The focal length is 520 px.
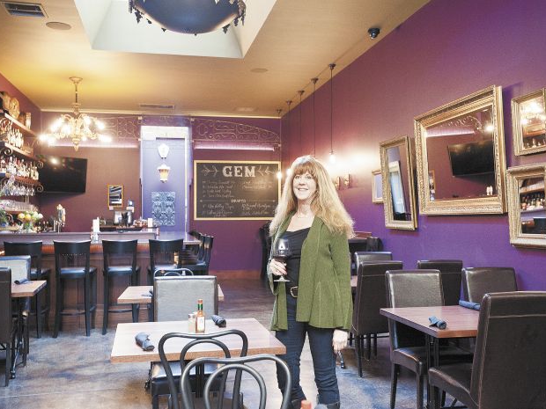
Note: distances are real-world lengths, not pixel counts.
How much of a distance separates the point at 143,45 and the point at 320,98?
3.10 metres

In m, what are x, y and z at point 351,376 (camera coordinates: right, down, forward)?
(0.65, 1.42, 4.26)

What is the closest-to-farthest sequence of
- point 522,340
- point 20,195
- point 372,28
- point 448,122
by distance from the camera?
1. point 522,340
2. point 448,122
3. point 372,28
4. point 20,195

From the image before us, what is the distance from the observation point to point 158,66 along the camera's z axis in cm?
736

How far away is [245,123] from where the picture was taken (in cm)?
1114

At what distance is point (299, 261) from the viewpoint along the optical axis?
2590 mm

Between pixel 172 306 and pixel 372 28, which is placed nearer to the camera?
pixel 172 306

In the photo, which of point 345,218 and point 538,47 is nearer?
point 345,218

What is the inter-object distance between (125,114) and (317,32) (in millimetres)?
5914

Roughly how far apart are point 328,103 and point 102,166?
199 inches

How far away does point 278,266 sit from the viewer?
2459 mm

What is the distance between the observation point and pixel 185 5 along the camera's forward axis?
2.35 meters

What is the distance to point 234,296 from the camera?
8.26 meters

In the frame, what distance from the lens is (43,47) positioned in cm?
659

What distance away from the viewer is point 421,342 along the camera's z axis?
365cm

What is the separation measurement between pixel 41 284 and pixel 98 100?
593 cm

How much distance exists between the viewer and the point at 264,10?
5551mm

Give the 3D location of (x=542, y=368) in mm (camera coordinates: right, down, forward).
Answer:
(1280, 784, 2465)

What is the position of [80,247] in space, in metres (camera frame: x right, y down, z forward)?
(-2.18, 0.49, 5.86)

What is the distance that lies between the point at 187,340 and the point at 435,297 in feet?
6.50

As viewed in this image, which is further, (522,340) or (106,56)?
(106,56)

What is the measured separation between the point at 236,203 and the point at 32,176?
13.1ft

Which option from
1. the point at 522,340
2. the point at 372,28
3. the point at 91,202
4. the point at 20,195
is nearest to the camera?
the point at 522,340
